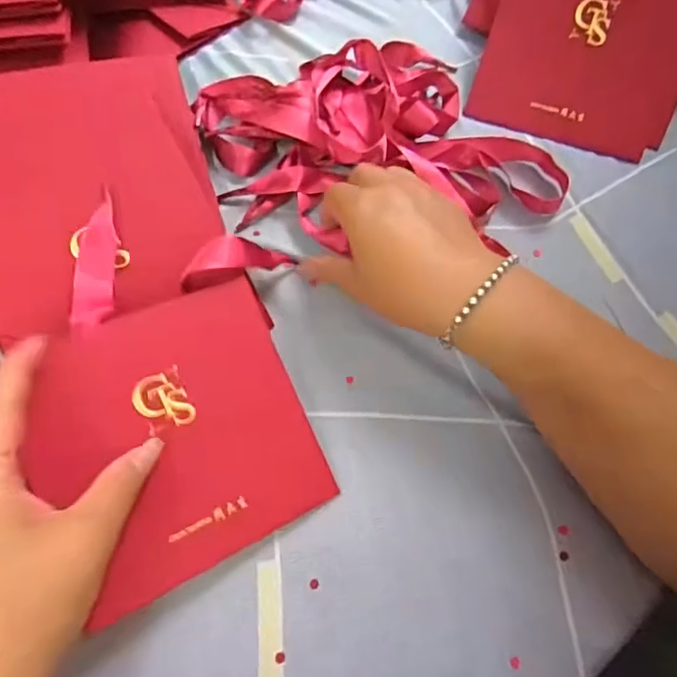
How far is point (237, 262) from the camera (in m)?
0.327
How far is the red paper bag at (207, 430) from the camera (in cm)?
29.1
